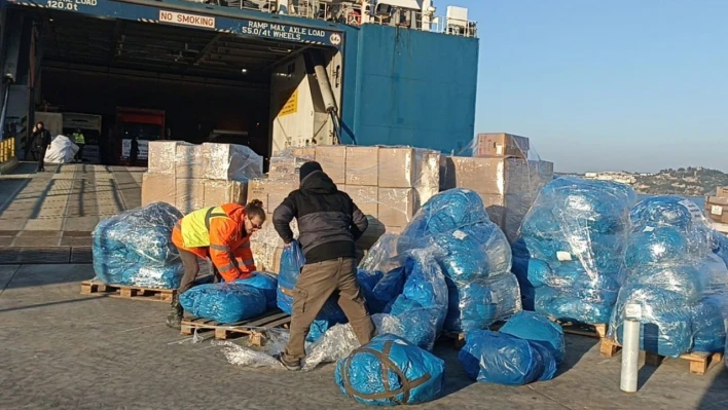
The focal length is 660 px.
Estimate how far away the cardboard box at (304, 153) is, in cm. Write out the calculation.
Edge pixels: (292, 154), (315, 153)
True size ≈ 31.6 cm
Apparent size = sqrt((315 - 292)^2 + (154 - 153)^2) = 23 px
Depth = focal length * true size / apparent size = 660 * 31.6 / 23 = 906.8 cm
